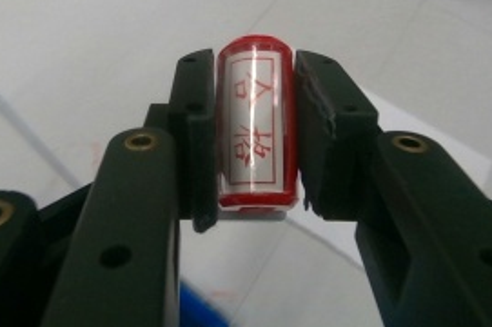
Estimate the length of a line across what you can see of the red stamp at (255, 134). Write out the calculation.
Physical span ≈ 4.7 cm
Endpoints: (253, 35), (258, 207)
Apparent span = √((258 − 253)² + (207 − 35)²) = 172 px
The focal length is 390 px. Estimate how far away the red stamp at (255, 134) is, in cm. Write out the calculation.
Depth = focal length × physical span ÷ apparent span = 390 × 4.7 ÷ 172 = 10.7 cm
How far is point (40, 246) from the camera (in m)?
0.07
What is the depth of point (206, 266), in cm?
20.0
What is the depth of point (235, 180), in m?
0.10
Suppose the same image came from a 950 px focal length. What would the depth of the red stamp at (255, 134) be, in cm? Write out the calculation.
Depth = focal length × physical span ÷ apparent span = 950 × 4.7 ÷ 172 = 26.0 cm
